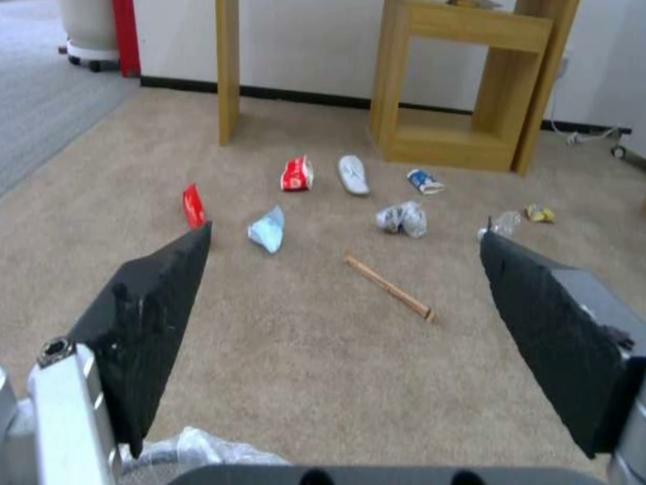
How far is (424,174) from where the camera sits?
4.328ft

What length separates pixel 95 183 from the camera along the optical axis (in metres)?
1.070

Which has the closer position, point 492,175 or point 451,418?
point 451,418

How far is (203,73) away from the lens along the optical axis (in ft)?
6.078

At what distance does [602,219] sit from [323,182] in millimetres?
1055

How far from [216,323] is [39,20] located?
11.458ft

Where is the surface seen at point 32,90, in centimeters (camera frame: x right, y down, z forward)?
(-141.9, -55.5, 162.4)

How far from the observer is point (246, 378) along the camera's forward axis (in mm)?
637

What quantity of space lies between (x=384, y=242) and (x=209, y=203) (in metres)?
0.544

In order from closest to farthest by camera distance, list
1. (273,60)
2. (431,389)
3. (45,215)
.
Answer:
(431,389) → (45,215) → (273,60)

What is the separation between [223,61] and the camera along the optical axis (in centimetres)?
126.5

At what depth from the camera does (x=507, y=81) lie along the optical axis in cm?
151.3

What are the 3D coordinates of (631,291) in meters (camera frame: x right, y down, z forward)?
(0.875, 0.105, 0.965)

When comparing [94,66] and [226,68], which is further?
[94,66]

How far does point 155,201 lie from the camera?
40.72 inches

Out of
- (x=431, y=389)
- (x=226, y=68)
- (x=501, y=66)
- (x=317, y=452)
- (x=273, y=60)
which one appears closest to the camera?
(x=317, y=452)

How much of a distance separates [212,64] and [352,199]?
1.140 meters

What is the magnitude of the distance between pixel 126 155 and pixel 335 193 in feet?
2.549

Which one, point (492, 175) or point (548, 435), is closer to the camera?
point (548, 435)

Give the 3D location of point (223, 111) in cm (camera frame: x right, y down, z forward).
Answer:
(-39.2, -39.0, 134.2)

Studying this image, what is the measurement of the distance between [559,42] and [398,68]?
61.4cm

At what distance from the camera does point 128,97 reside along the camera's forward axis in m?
1.718

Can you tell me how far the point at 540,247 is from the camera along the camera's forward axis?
1.090 metres
